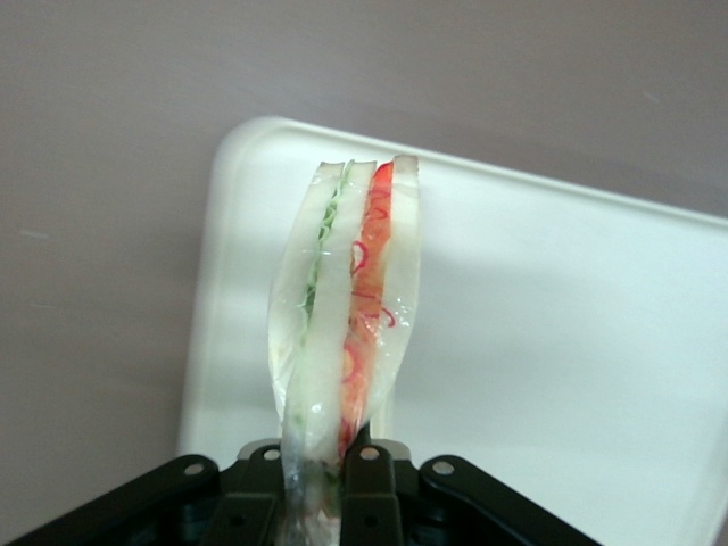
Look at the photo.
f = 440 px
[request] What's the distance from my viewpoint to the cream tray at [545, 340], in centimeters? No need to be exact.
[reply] 28 cm
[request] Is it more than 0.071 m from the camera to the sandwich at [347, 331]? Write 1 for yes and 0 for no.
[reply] 1
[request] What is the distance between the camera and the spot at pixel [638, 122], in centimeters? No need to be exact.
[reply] 26 cm
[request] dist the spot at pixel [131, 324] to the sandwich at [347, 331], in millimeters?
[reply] 189 mm
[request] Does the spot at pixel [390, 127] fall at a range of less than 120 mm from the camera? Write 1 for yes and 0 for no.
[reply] 0
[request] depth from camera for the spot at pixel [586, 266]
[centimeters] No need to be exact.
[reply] 27 cm
